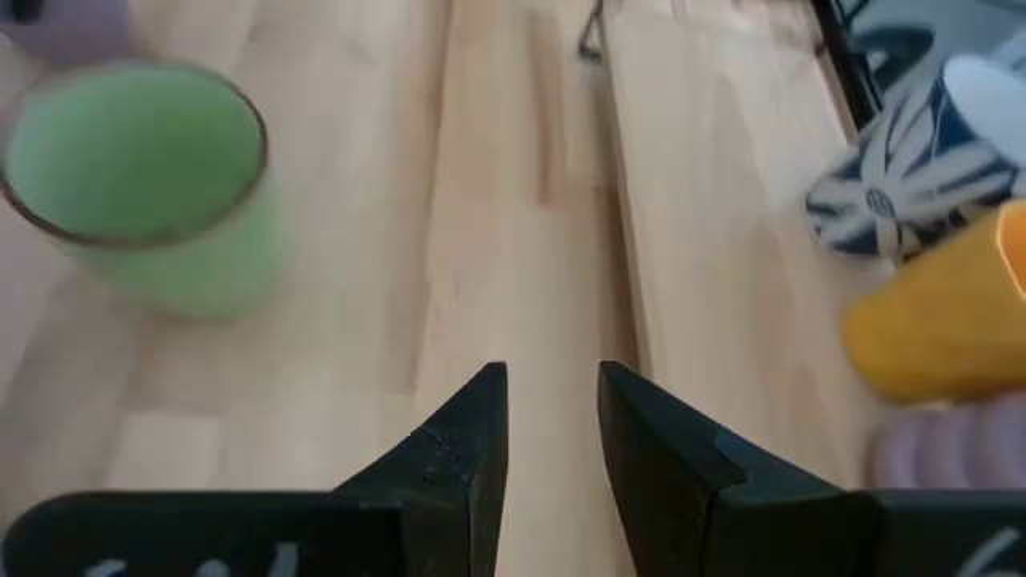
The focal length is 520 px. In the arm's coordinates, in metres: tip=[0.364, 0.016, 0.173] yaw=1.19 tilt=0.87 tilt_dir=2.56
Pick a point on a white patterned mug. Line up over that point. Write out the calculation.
White patterned mug: at (927, 170)
Where the gripper would land: (444, 492)
Gap right in the image ≈ 0.228 m
Gap up in the image ≈ 0.152 m
Image right, in the arm's axes = (cos(yaw), sin(yaw)) = (cos(1.19), sin(1.19)) = (0.372, 0.928)
Image up, in the arm's axes = (-sin(yaw), cos(yaw)) = (-0.928, 0.372)
Move = gap right × image right + gap up × image up = 0.228 × (0.372, 0.928) + 0.152 × (-0.928, 0.372) = (-0.056, 0.268) m
New position = tip + move = (0.364, 0.016) + (-0.056, 0.268) = (0.308, 0.284) m
Distance to move = √((-0.056)² + 0.268²) = 0.274 m
Lined up to begin with (within 0.02 m)? 0.274 ≥ 0.02, so no
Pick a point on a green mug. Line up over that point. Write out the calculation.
Green mug: at (133, 170)
Where the gripper would land: (444, 492)
Gap right in the image ≈ -0.158 m
Gap up in the image ≈ 0.124 m
Image right, in the arm's axes = (cos(yaw), sin(yaw)) = (cos(1.19), sin(1.19)) = (0.372, 0.928)
Image up, in the arm's axes = (-sin(yaw), cos(yaw)) = (-0.928, 0.372)
Move = gap right × image right + gap up × image up = -0.158 × (0.372, 0.928) + 0.124 × (-0.928, 0.372) = (-0.174, -0.100) m
New position = tip + move = (0.364, 0.016) + (-0.174, -0.100) = (0.190, -0.084) m
Distance to move = √((-0.174)² + (-0.100)²) = 0.201 m
Lined up to begin with (within 0.02 m)? 0.201 ≥ 0.02, so no
